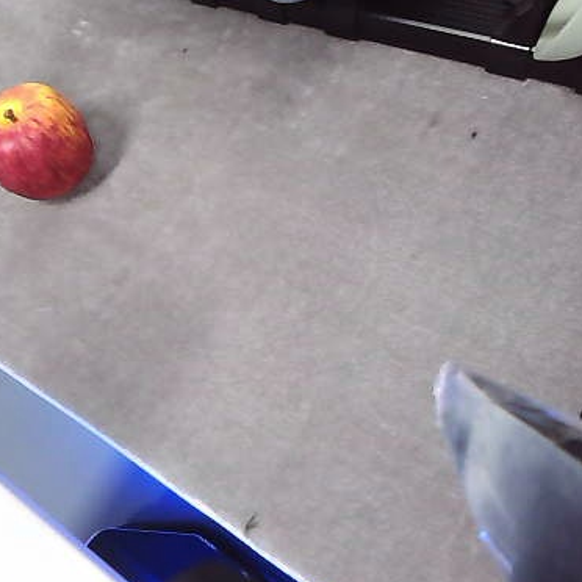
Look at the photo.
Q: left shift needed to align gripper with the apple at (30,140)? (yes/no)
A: yes
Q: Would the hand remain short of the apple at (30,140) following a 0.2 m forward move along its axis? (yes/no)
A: yes
